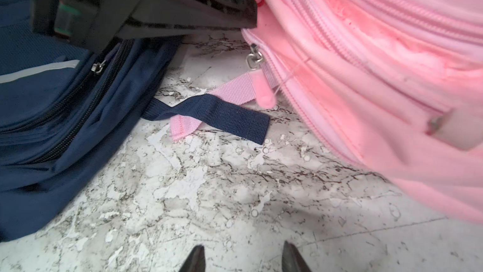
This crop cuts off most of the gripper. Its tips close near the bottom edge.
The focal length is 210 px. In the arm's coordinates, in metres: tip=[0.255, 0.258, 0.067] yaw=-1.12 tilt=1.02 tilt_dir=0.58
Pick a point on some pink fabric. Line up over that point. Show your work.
Pink fabric: at (393, 50)
Spot straight below the gripper: (263, 266)
Error right in the picture ≈ 0.078 m
Error up in the picture ≈ 0.083 m
Picture right, in the arm's axes = (cos(yaw), sin(yaw)) = (cos(-1.12), sin(-1.12)) = (0.436, -0.900)
Picture up, in the arm's axes = (-sin(yaw), cos(yaw)) = (0.900, 0.436)
Move = error right × picture right + error up × picture up = 0.078 × (0.436, -0.900) + 0.083 × (0.900, 0.436) = (0.109, -0.034) m
Goal = tip + move = (0.255, 0.258) + (0.109, -0.034) = (0.364, 0.224) m
Distance to move = √(0.109² + (-0.034)²) = 0.114 m
Already lined up (within 0.02 m)? 0.114 ≥ 0.02, so no
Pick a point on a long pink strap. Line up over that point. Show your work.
Long pink strap: at (237, 92)
Spot straight below the gripper: (263, 266)
Error right in the picture ≈ -0.013 m
Error up in the picture ≈ 0.115 m
Picture right, in the arm's axes = (cos(yaw), sin(yaw)) = (cos(-1.12), sin(-1.12)) = (0.436, -0.900)
Picture up, in the arm's axes = (-sin(yaw), cos(yaw)) = (0.900, 0.436)
Move = error right × picture right + error up × picture up = -0.013 × (0.436, -0.900) + 0.115 × (0.900, 0.436) = (0.098, 0.062) m
Goal = tip + move = (0.255, 0.258) + (0.098, 0.062) = (0.353, 0.320) m
Distance to move = √(0.098² + 0.062²) = 0.116 m
Already lined up (within 0.02 m)? 0.116 ≥ 0.02, so no
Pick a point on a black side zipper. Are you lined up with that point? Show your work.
Black side zipper: at (60, 147)
Spot straight below the gripper: (263, 266)
Error right in the picture ≈ -0.161 m
Error up in the picture ≈ 0.079 m
Picture right, in the arm's axes = (cos(yaw), sin(yaw)) = (cos(-1.12), sin(-1.12)) = (0.436, -0.900)
Picture up, in the arm's axes = (-sin(yaw), cos(yaw)) = (0.900, 0.436)
Move = error right × picture right + error up × picture up = -0.161 × (0.436, -0.900) + 0.079 × (0.900, 0.436) = (0.001, 0.179) m
Goal = tip + move = (0.255, 0.258) + (0.001, 0.179) = (0.256, 0.437) m
Distance to move = √(0.001² + 0.179²) = 0.179 m
Lined up (within 0.02 m)? 0.179 ≥ 0.02, so no
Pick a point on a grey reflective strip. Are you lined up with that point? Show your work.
Grey reflective strip: at (9, 77)
Spot straight below the gripper: (263, 266)
Error right in the picture ≈ -0.239 m
Error up in the picture ≈ 0.150 m
Picture right, in the arm's axes = (cos(yaw), sin(yaw)) = (cos(-1.12), sin(-1.12)) = (0.436, -0.900)
Picture up, in the arm's axes = (-sin(yaw), cos(yaw)) = (0.900, 0.436)
Move = error right × picture right + error up × picture up = -0.239 × (0.436, -0.900) + 0.150 × (0.900, 0.436) = (0.031, 0.280) m
Goal = tip + move = (0.255, 0.258) + (0.031, 0.280) = (0.286, 0.538) m
Distance to move = √(0.031² + 0.280²) = 0.282 m
Lined up (within 0.02 m)? 0.282 ≥ 0.02, so no
